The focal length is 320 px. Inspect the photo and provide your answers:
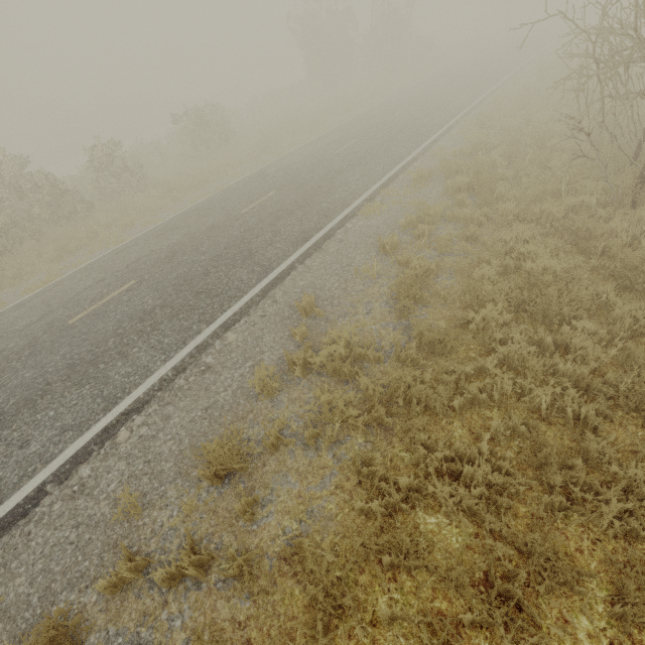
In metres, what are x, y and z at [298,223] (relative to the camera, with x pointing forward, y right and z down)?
(9.20, -0.68, -2.83)

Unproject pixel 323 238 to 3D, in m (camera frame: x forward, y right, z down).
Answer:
(8.40, 0.01, -2.19)

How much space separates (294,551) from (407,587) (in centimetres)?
116

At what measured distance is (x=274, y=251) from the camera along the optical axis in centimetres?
821

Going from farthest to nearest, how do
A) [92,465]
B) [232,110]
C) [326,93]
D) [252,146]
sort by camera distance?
[326,93]
[232,110]
[252,146]
[92,465]

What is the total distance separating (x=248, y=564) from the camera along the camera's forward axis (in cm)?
336

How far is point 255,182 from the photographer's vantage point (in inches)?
520

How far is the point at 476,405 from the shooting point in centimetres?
432

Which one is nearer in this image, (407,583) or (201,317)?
(407,583)

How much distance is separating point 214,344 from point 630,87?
55.5 ft

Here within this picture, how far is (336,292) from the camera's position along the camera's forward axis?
6.64 metres

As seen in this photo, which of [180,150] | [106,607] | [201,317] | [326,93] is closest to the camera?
[106,607]

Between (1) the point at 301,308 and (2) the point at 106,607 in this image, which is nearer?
(2) the point at 106,607

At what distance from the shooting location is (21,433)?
5164 mm

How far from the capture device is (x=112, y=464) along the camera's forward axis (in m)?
4.63

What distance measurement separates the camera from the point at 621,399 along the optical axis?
3457mm

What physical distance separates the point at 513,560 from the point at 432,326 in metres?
3.27

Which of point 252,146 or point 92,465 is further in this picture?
point 252,146

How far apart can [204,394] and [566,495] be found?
4916 mm

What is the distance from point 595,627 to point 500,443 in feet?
5.29

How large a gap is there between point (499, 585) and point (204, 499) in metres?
3.21

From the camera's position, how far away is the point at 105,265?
32.5 feet

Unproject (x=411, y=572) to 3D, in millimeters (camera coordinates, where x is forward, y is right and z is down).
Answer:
(2895, 801, 2248)
